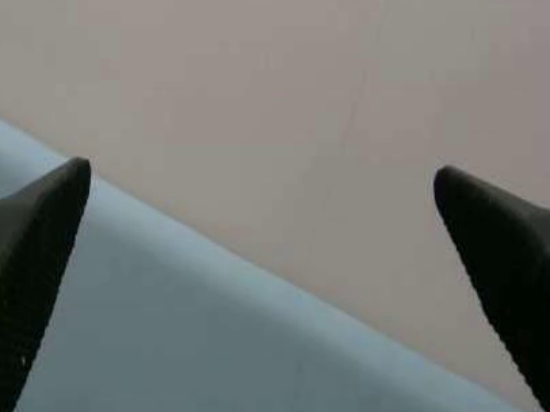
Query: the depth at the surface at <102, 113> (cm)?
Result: 47.5 cm.
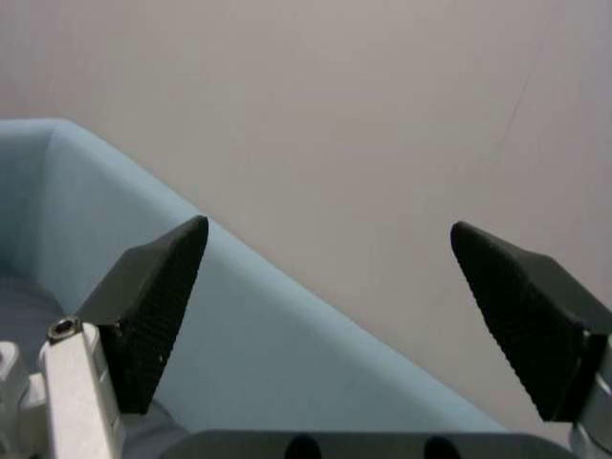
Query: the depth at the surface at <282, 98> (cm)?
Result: 82.3 cm.
